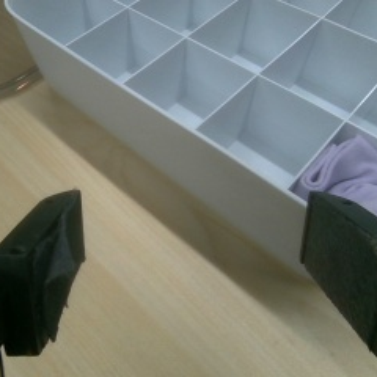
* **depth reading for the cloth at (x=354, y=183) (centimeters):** 19.7
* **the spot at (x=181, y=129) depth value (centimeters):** 17.2
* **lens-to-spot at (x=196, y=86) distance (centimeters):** 26.9
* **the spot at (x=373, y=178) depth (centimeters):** 19.8
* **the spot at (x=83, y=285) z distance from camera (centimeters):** 20.7
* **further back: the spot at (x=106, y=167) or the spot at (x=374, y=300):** spot at (x=106, y=167)
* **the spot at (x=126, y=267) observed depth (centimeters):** 21.3
